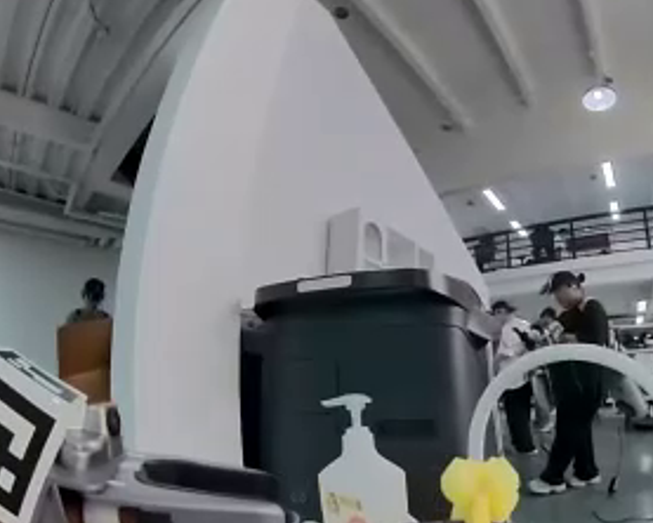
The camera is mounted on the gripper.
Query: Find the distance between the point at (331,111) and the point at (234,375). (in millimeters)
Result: 2302mm.
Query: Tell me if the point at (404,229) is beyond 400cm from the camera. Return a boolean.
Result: False
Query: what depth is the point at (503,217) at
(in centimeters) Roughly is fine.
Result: 622cm.
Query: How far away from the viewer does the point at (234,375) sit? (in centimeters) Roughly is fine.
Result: 84cm.
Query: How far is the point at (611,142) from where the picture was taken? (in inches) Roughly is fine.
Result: 173in.
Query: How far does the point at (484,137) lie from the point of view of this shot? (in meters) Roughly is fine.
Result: 5.96m.
